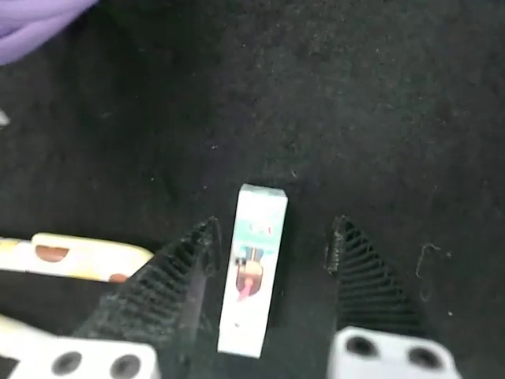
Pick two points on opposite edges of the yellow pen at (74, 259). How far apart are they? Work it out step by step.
True span ≈ 1.5 cm
Opposite edges: (73, 277), (77, 237)
Span in pixels = √((77 - 73)² + (277 - 237)²) = 40 px
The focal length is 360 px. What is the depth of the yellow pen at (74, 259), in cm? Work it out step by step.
Distance from the camera = focal length × true span / span in pixels = 360 × 1.5 / 40 = 13.5 cm
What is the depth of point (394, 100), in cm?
13.3
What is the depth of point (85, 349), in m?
0.076
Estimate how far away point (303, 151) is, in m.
0.137
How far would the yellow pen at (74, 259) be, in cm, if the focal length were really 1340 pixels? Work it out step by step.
Distance from the camera = focal length × true span / span in pixels = 1340 × 1.5 / 40 = 50.2 cm
